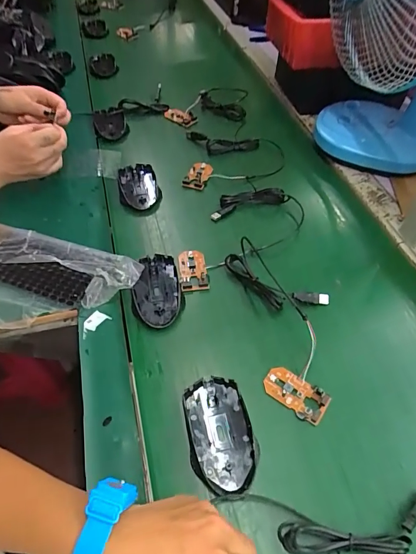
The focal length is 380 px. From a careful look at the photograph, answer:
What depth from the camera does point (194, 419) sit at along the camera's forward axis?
39.6 cm

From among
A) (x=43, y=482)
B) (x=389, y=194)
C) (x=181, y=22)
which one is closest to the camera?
(x=43, y=482)

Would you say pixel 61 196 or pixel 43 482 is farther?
pixel 61 196

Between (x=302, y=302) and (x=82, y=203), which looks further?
(x=82, y=203)

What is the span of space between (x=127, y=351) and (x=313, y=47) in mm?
640

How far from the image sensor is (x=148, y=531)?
270 mm

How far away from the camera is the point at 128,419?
39.1 centimetres

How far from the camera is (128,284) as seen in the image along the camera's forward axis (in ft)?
1.580

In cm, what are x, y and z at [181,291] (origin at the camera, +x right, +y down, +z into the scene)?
(-3.4, 1.9, 49.9)

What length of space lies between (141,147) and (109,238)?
220 millimetres

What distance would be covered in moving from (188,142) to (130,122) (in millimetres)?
134

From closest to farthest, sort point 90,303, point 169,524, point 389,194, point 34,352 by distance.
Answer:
point 169,524
point 90,303
point 34,352
point 389,194

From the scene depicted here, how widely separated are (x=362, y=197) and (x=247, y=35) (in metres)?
0.764

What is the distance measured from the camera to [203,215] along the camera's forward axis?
1.962 ft

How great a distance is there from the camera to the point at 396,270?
0.522 meters

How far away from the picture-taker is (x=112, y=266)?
1.637ft

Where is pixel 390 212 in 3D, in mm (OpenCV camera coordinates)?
(292, -104, 614)

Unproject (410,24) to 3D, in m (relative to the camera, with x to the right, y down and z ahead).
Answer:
(0.238, -0.296, 0.451)

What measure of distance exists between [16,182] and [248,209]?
0.359 metres

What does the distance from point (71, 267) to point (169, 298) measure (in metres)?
0.136

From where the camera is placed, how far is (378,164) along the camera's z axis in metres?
0.671

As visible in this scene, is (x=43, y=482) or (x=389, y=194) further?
(x=389, y=194)

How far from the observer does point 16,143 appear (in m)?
0.535
